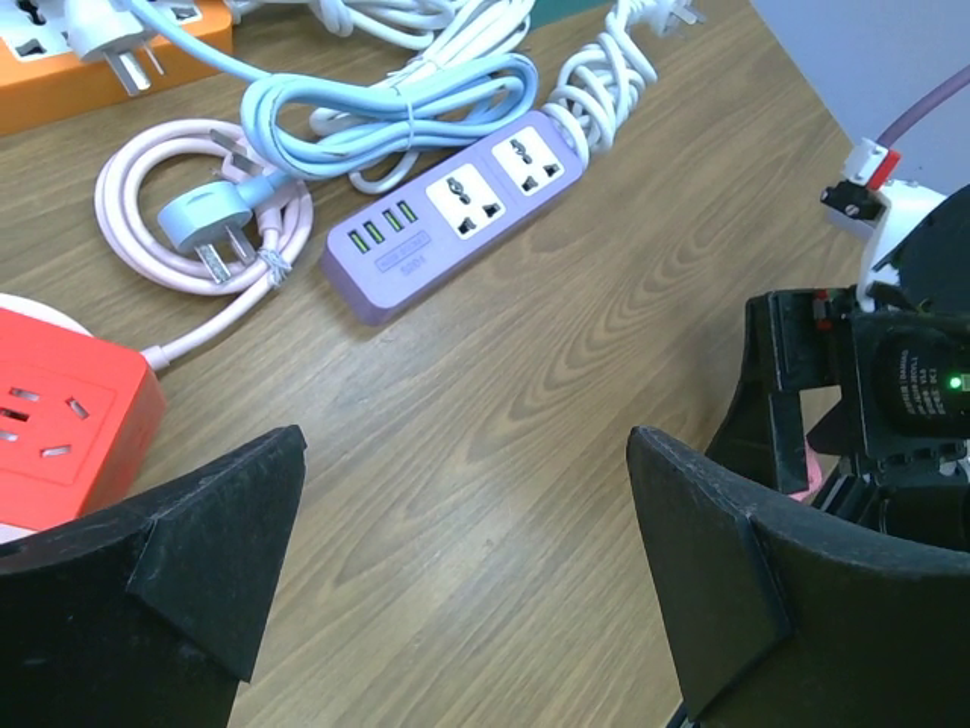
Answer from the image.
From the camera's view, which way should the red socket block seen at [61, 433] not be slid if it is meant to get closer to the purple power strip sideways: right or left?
Left

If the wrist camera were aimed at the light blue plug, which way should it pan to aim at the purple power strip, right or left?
Right

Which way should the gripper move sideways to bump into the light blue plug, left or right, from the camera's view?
Left

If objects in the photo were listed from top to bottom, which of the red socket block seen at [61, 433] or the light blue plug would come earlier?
The light blue plug

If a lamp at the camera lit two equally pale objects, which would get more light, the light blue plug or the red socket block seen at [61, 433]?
The red socket block

